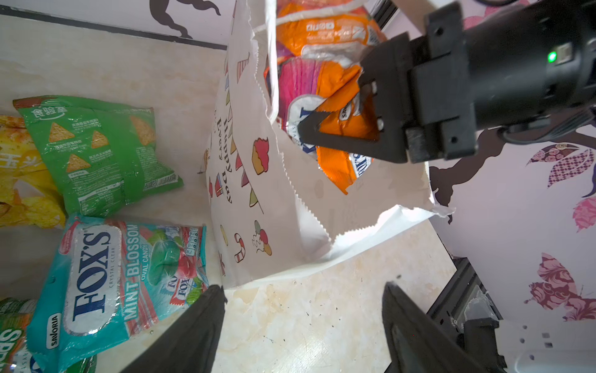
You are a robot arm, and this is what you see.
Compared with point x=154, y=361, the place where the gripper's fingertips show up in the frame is higher.
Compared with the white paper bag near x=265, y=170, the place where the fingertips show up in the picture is lower.
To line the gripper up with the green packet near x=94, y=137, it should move 245 mm to the left and 16 mm up.
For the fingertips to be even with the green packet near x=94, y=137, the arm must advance 184 mm.
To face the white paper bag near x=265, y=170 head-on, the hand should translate 20 mm to the left and 35 mm up.
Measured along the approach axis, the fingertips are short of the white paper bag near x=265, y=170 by 54 mm.
